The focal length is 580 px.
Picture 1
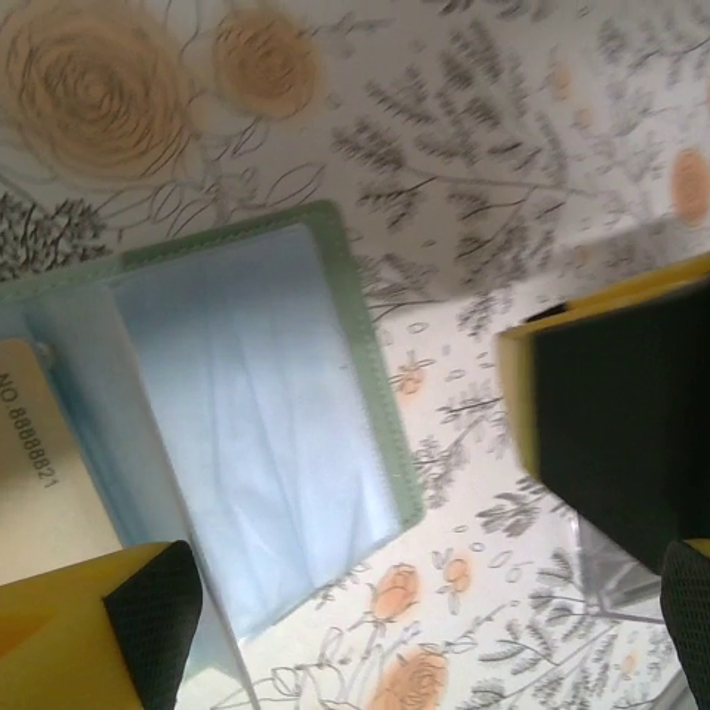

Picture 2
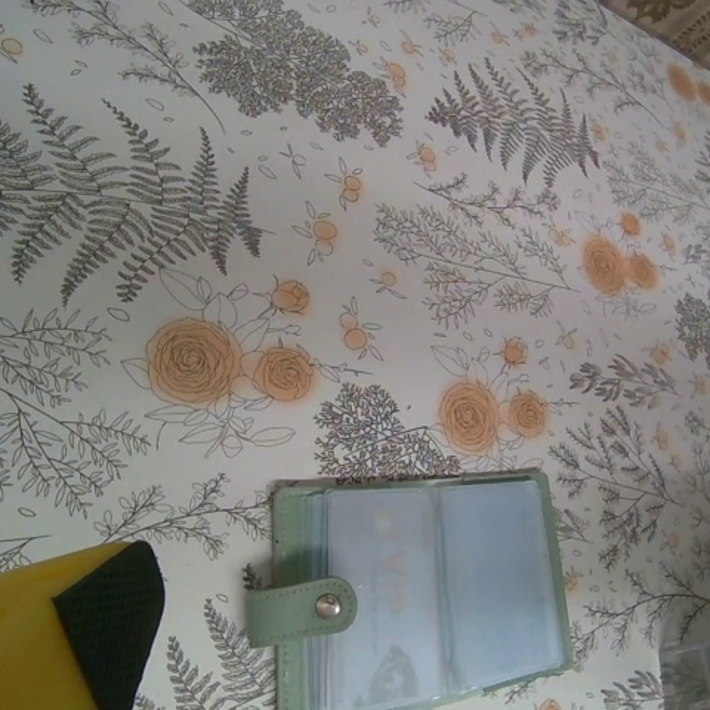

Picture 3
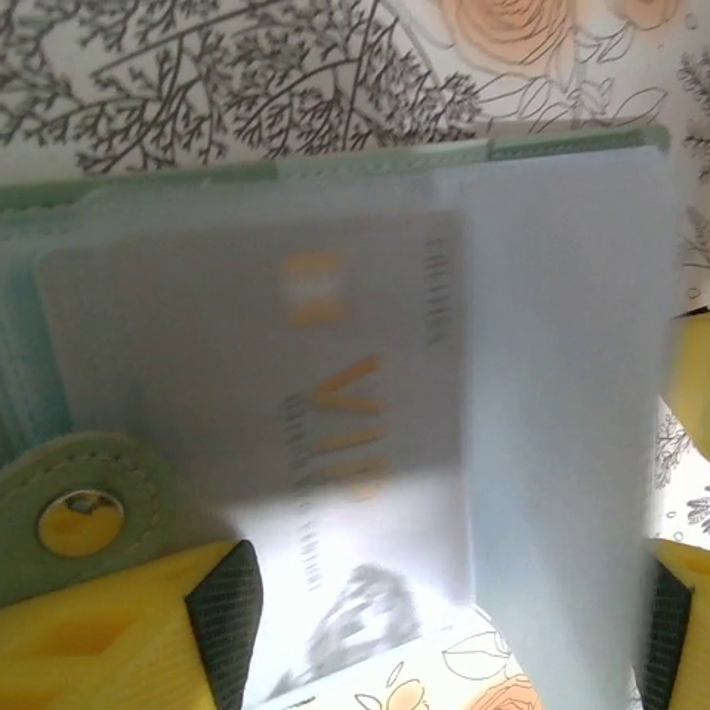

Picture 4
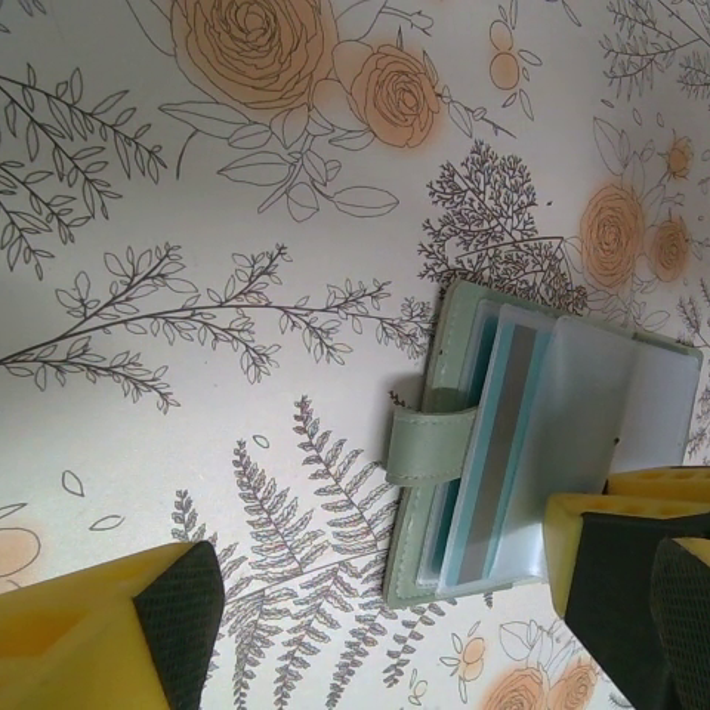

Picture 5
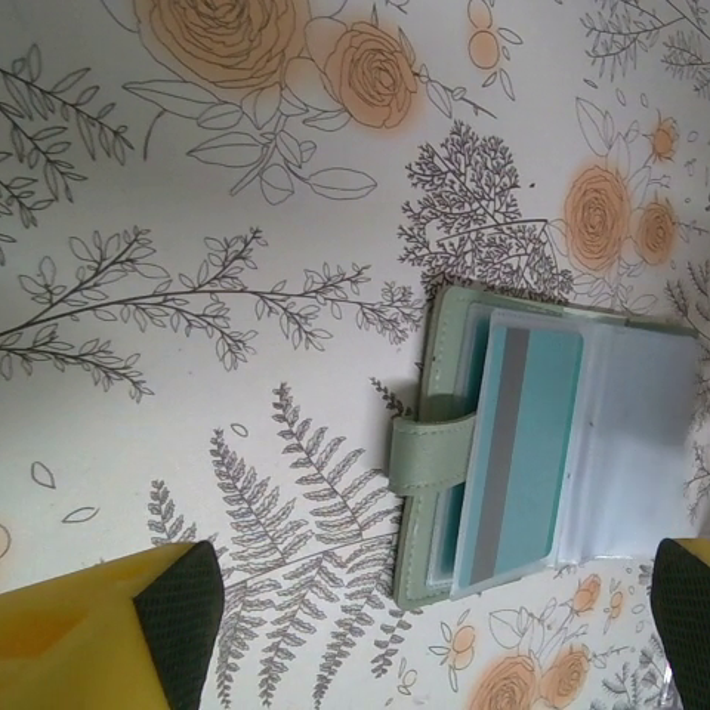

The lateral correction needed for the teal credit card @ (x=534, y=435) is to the right.
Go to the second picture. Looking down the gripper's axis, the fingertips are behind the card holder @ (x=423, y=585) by 5 in.
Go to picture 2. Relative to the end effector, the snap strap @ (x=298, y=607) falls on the left.
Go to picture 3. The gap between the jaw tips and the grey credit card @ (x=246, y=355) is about 2 in.
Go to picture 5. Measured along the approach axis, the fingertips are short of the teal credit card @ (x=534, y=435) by 4 in.
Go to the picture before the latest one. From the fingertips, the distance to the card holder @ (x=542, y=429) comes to 5 in.
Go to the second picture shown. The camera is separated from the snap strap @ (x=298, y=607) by 9 in.
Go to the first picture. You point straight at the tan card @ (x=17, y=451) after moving 3 in to the left and 0 in up.
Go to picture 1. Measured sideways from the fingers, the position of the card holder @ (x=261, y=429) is 2 in to the left.
